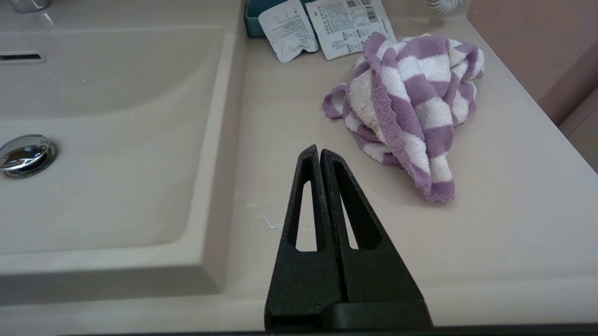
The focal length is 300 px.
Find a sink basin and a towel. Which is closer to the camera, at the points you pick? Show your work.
Sink basin: pixel (116, 153), depth ≈ 39.7 cm
Towel: pixel (407, 111), depth ≈ 27.3 cm
Compare the depths: 27.3 < 39.7
Closer: towel
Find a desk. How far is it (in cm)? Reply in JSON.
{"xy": [491, 242], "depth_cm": 26.4}
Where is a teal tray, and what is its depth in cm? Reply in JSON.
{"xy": [255, 21], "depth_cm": 43.3}
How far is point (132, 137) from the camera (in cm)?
41.0
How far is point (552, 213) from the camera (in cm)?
28.0
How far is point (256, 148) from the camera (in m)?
0.34
